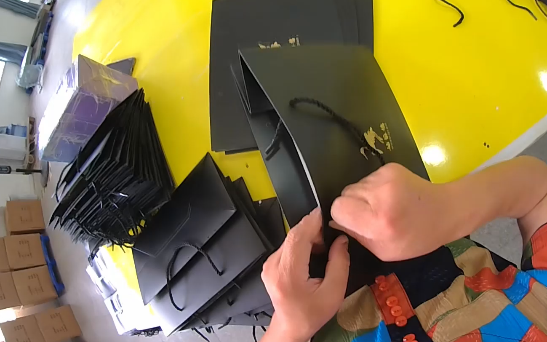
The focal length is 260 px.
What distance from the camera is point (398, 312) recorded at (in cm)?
21.1

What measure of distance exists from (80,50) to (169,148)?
2.649 feet

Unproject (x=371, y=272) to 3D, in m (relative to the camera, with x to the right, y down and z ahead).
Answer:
(0.113, 0.118, 0.270)

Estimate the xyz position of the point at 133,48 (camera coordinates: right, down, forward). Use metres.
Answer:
(-0.395, -0.335, 0.580)

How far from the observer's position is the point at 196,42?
0.479 m

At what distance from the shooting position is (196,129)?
0.474 m

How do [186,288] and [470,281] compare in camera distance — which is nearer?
[470,281]

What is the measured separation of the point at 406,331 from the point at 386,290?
0.191 ft

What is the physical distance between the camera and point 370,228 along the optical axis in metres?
0.173

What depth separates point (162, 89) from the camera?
1.689 ft

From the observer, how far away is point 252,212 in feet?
1.306

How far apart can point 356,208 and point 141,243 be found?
48.2 cm

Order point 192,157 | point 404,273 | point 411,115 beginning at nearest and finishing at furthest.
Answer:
point 404,273
point 411,115
point 192,157

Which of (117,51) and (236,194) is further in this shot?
(117,51)

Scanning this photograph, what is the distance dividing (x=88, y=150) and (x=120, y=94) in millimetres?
184

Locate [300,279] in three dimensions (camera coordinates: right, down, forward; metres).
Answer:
(0.020, 0.084, 0.188)

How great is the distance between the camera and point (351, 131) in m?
0.255

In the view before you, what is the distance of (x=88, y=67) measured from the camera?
39.8cm

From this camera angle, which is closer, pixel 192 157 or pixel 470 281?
pixel 470 281

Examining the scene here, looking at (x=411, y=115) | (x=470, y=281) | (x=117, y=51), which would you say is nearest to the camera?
(x=470, y=281)

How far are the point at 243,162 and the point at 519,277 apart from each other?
42.6 cm

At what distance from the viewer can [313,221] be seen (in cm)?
20.6

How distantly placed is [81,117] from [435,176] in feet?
2.195
